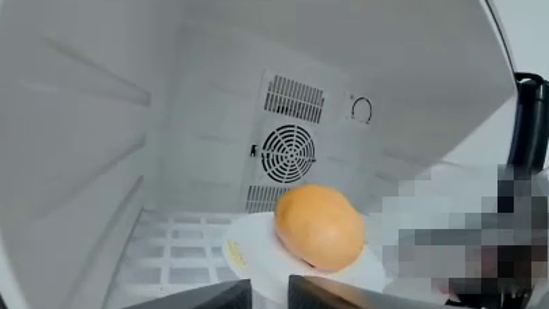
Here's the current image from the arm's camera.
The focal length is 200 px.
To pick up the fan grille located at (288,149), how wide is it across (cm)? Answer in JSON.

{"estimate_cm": 7.9}

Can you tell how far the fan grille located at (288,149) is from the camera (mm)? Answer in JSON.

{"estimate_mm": 265}

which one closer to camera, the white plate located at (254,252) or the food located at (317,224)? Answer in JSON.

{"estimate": "food"}

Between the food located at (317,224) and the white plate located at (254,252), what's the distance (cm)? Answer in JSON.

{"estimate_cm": 6.4}

